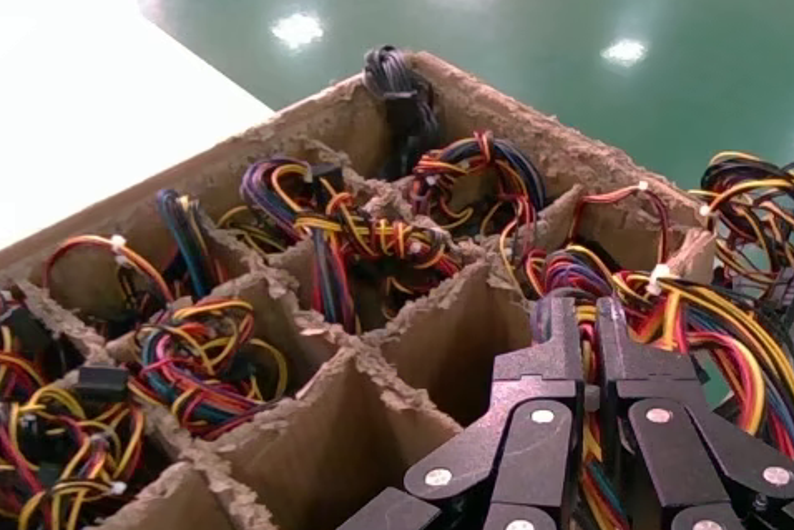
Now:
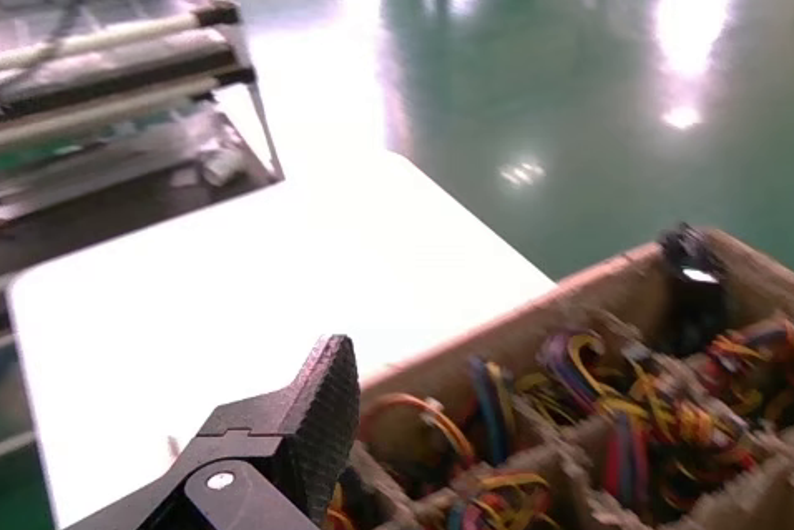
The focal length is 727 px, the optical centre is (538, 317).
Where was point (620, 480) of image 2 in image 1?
[323, 296]
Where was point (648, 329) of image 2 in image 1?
[364, 155]
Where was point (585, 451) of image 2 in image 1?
[290, 273]
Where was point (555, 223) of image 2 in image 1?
[331, 80]
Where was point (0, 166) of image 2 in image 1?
out of view
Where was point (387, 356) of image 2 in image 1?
hidden
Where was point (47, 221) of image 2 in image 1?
out of view
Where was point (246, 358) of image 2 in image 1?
out of view
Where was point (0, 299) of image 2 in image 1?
out of view
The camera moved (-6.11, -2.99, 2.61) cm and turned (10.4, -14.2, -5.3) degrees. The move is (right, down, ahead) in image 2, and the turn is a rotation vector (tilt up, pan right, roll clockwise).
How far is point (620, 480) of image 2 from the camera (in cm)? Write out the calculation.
In image 1: (323, 296)
Lens distortion: small
Corrected for the turn = (323, 296) rotated by (-10.4, 14.2, 5.3) degrees = (505, 416)
Disparity in x = 505 - 620 = -115 px
Pixels from centre = 505 - 538 = -33 px
Depth = (focal length × move right - pixels from centre × move ahead) / disparity = (727 × (-6.11) - (-33) × 2.61) / (-115) = (-4441.97 - (-86.13)) / (-115) = -4355.84 / (-115) = 37.9 cm
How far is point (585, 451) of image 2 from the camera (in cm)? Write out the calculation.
In image 1: (290, 273)
Lens distortion: small
Corrected for the turn = (290, 273) rotated by (-10.4, 14.2, 5.3) degrees = (478, 391)
Disparity in x = 478 - 585 = -107 px
Pixels from centre = 478 - 538 = -60 px
Depth = (focal length × move right - pixels from centre × move ahead) / disparity = (727 × (-6.11) - (-60) × 2.61) / (-107) = (-4441.97 - (-156.6)) / (-107) = -4285.37 / (-107) = 40.1 cm
